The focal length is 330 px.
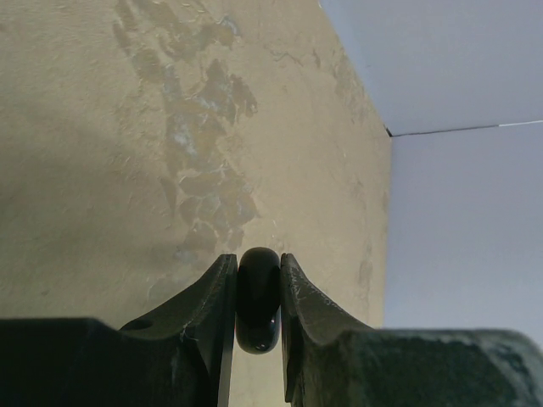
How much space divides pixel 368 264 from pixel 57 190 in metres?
0.507

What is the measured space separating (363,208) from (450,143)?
0.315m

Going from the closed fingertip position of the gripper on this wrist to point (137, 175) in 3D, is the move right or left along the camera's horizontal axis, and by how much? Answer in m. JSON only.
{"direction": "left", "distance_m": 0.065}

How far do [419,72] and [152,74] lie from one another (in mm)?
486

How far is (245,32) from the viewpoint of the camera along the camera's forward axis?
0.843 ft

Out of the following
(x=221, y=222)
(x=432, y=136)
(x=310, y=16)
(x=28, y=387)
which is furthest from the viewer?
(x=432, y=136)

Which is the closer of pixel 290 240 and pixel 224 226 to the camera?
pixel 224 226

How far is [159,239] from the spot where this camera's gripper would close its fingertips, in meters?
0.069

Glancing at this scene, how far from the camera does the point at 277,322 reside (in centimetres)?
13.3

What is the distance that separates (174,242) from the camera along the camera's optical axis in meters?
0.194

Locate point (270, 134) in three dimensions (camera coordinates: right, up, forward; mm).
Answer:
(-5, 63, 289)

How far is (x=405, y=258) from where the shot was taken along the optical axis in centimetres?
68.2

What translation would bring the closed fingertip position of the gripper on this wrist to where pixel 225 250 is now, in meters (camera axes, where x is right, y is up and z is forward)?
(-0.028, -0.007, 0.087)

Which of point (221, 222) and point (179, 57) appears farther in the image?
point (221, 222)

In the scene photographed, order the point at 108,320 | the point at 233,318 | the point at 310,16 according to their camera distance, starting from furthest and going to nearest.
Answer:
the point at 310,16, the point at 108,320, the point at 233,318

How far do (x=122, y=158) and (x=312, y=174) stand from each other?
0.760ft

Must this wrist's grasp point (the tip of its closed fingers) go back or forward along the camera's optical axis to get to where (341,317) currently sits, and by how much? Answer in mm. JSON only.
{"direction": "back", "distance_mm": 68}

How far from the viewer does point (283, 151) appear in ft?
1.012

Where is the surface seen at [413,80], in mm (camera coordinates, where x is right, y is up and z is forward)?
(233, 212, 554)

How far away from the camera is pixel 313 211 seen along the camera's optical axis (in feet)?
1.203

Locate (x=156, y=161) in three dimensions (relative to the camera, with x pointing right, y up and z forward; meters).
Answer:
(-0.066, 0.025, 0.183)

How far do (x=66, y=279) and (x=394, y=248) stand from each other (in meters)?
0.655

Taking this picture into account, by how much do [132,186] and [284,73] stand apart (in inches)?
7.85

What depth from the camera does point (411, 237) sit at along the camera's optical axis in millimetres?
687

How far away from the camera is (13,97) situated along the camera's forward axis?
12.5cm

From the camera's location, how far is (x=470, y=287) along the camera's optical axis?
0.616 metres
